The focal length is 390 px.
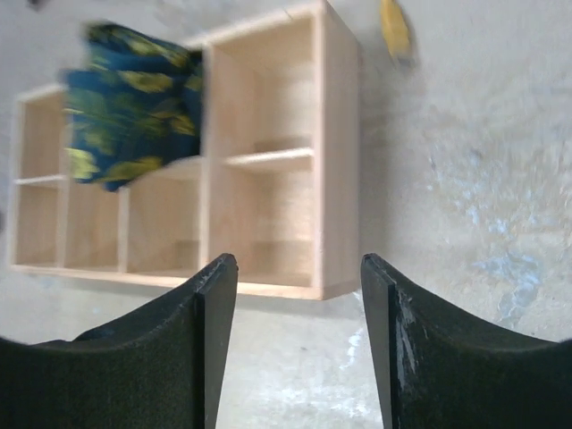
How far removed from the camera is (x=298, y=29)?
0.733ft

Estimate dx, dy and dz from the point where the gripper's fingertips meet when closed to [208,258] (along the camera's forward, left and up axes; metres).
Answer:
(0.091, 0.052, -0.009)

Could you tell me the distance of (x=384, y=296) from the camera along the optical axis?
0.354 ft

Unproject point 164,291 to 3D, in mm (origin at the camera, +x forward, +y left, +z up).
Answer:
(325, 101, -64)

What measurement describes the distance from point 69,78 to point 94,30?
0.198 feet

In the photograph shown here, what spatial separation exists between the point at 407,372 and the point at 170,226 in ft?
0.840

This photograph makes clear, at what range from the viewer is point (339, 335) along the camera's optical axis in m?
0.244

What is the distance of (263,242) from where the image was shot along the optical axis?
10.94 inches

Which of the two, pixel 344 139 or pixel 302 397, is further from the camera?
pixel 302 397

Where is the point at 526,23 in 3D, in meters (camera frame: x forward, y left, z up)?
(0.201, -0.128, 0.102)

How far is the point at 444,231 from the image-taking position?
0.215 metres

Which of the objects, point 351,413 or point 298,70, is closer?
point 351,413

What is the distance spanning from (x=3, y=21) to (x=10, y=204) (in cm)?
23.8

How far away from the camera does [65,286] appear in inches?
15.69

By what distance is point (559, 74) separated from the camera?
0.629ft

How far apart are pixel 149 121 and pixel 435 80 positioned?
0.542 ft

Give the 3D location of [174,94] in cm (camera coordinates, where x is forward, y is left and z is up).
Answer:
(22.8, 6.4, 6.9)

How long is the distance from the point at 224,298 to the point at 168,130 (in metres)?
0.135

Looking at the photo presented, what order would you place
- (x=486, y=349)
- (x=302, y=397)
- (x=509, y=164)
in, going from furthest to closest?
(x=302, y=397) → (x=509, y=164) → (x=486, y=349)

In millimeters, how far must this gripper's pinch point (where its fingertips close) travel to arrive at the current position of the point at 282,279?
95

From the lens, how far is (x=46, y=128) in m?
0.389

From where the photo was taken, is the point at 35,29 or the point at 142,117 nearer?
the point at 142,117

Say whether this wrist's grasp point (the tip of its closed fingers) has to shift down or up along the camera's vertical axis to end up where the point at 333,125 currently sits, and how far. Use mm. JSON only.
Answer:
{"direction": "up", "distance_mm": 67}

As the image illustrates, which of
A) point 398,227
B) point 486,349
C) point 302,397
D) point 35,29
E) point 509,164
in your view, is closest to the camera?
point 486,349

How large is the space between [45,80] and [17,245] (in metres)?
0.203

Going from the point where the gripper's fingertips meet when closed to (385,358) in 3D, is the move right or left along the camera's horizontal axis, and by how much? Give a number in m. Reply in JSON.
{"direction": "right", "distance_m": 0.024}

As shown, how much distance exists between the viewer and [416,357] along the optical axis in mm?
79
